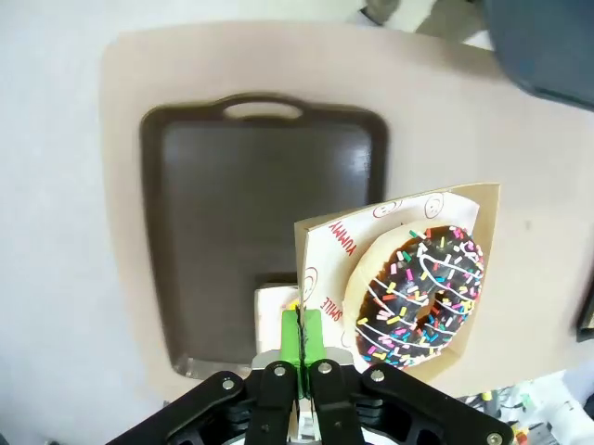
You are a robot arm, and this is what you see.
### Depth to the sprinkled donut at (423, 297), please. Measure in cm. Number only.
15.6

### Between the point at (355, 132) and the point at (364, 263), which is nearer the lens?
point at (364, 263)

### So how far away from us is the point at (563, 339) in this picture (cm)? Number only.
51.5

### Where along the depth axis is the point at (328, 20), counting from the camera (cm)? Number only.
104.4

